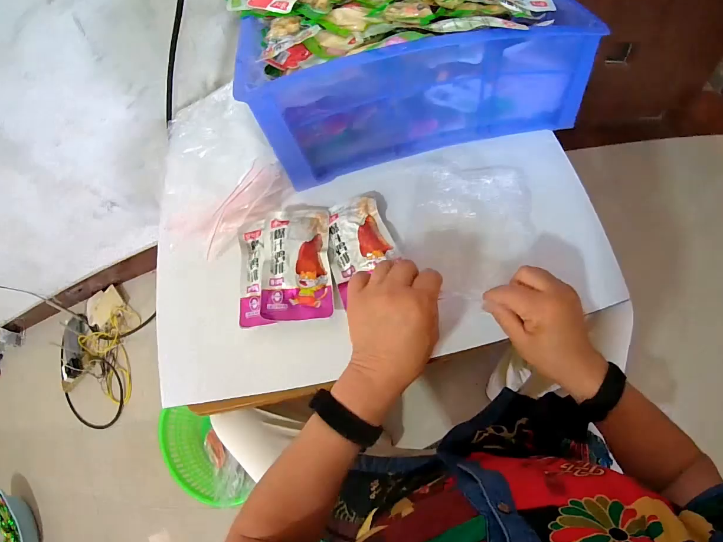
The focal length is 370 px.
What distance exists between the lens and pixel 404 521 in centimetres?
23.7

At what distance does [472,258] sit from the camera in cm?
39.7

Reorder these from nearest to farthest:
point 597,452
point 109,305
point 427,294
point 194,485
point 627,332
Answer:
point 427,294 < point 597,452 < point 627,332 < point 194,485 < point 109,305

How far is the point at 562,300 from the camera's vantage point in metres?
0.282

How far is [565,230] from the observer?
0.391 meters

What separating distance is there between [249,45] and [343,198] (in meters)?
0.233

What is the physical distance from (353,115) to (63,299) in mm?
1412

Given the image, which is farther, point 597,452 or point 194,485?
point 194,485

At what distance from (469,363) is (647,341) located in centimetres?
55.9

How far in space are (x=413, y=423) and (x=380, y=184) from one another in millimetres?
613

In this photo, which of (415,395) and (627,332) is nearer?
(627,332)

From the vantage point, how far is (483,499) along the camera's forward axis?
0.222 meters

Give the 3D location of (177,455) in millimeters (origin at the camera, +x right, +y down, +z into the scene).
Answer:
(-510, 488, 804)

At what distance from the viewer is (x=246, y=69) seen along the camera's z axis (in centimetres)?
34.0

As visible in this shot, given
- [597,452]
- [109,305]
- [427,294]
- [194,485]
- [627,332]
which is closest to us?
[427,294]

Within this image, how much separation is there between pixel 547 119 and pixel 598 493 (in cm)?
46.3

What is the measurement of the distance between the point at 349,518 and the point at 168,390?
0.937 feet

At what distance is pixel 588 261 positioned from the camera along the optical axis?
1.233 feet

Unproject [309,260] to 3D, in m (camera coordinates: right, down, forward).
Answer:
(-0.061, -0.013, 0.421)

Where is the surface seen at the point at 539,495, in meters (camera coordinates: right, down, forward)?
(0.134, 0.171, 0.216)

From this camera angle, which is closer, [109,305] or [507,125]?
[507,125]

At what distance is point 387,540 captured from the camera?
0.716ft

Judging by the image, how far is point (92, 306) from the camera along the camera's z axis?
1.084 m
